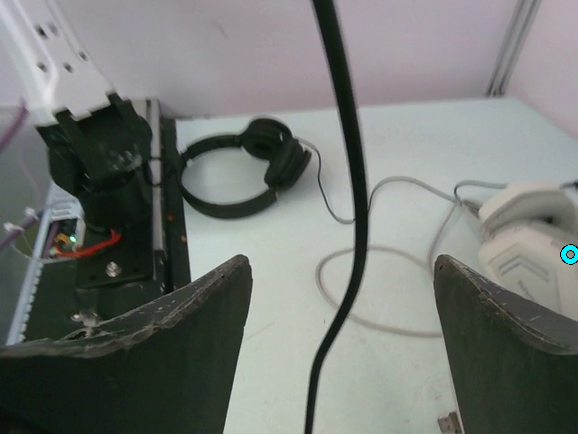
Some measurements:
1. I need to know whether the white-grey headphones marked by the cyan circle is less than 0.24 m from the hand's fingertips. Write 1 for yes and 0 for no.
0
